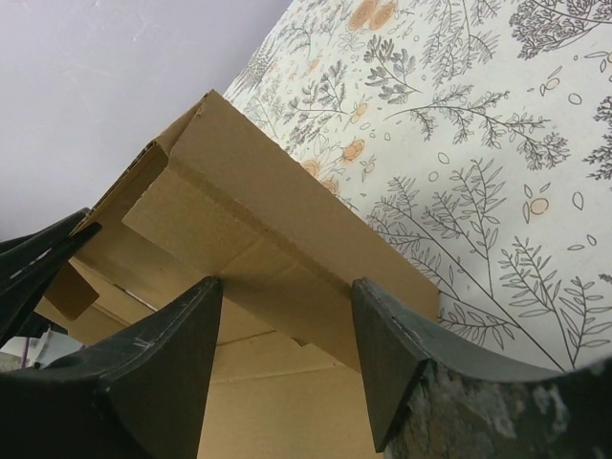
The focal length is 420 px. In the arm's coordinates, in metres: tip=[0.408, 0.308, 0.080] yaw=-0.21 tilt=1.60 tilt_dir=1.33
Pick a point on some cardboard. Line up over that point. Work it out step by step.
Cardboard: at (214, 207)
Spot straight below the gripper: (285, 285)
Gap right in the picture ≈ 0.013 m (as if seen from straight overhead; perspective puts the point's pixel left of the landing spot)
Gap up in the picture ≈ 0.003 m
Picture right, in the arm's axes = (cos(yaw), sin(yaw)) = (cos(-0.21), sin(-0.21)) = (0.978, -0.208)
Picture up, in the arm's axes = (-sin(yaw), cos(yaw)) = (0.208, 0.978)
Move = gap right · picture right + gap up · picture up = 0.013 · (0.978, -0.208) + 0.003 · (0.208, 0.978) = (0.013, 0.000) m
New position = tip + move = (0.408, 0.308) + (0.013, 0.000) = (0.421, 0.308) m
Distance to move = √(0.013² + 0.000²) = 0.013 m
Lined up already (within 0.02 m)? 0.013 < 0.02, so yes
